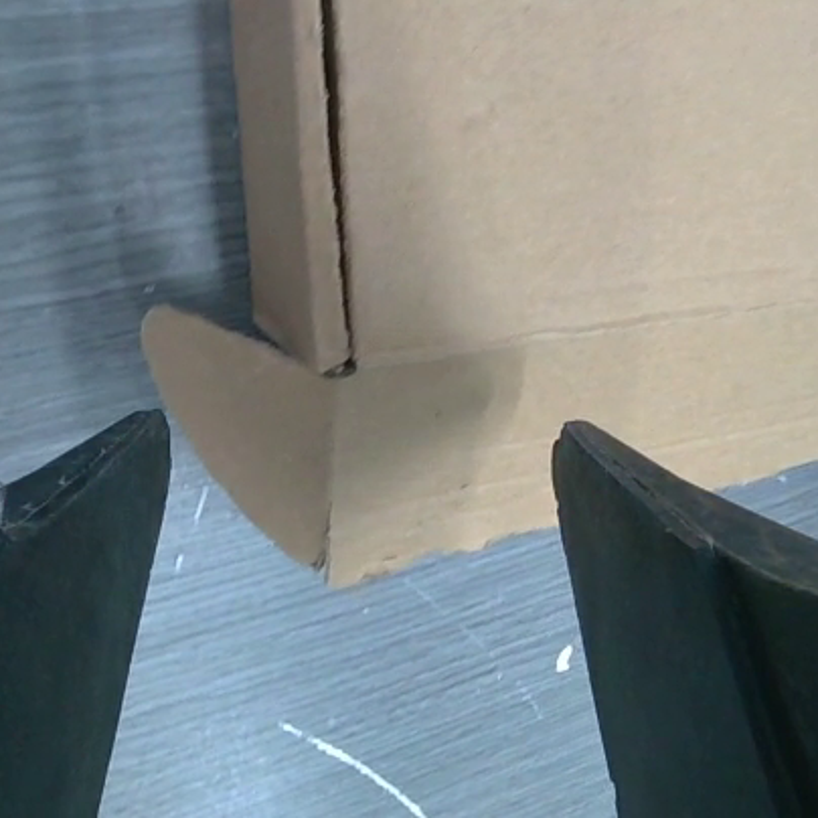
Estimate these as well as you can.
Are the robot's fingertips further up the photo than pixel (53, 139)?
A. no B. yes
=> A
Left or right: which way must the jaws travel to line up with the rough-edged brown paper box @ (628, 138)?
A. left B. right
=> B
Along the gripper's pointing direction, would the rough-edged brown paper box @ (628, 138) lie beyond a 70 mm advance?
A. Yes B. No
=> B
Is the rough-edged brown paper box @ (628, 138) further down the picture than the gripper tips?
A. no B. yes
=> A
